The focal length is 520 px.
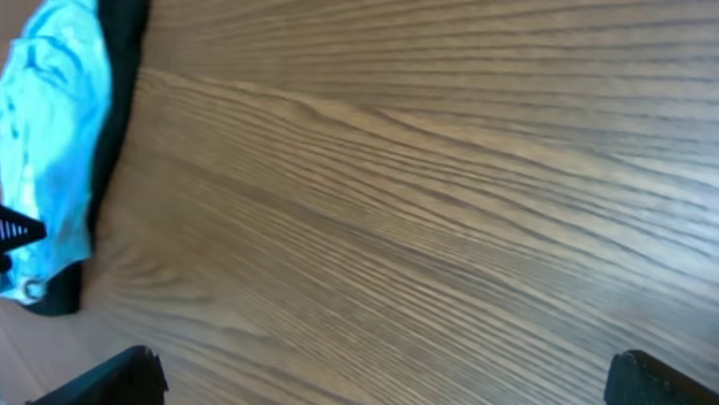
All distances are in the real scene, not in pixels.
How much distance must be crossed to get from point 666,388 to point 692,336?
6.29 inches

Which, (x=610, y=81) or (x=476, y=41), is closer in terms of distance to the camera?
(x=610, y=81)

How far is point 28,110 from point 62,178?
11.8cm

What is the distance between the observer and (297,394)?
342mm

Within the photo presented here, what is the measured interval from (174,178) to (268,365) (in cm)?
18.8

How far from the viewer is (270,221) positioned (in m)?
0.373

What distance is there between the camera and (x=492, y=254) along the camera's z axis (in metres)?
0.263

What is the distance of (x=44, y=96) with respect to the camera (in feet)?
1.860

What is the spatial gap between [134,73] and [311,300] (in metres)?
0.319

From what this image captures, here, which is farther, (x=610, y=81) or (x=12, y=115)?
(x=12, y=115)

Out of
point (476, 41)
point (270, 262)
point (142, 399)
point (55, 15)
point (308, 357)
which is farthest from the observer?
point (55, 15)

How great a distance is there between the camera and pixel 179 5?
47.7cm

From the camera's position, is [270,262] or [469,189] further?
[270,262]

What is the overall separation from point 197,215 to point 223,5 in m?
0.175

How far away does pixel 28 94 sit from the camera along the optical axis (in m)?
0.586

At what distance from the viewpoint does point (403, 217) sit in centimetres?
30.0

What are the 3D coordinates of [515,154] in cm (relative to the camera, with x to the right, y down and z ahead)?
(7.8, -2.4, 25.9)

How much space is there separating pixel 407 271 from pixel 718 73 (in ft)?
0.579

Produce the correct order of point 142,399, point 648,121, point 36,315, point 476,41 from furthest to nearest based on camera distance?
1. point 36,315
2. point 476,41
3. point 648,121
4. point 142,399

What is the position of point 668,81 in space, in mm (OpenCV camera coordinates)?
(133, -52, 216)

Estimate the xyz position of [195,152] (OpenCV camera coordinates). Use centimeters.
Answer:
(-13.5, -4.2, 43.9)

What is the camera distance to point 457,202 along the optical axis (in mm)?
279

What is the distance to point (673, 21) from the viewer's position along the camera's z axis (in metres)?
0.216
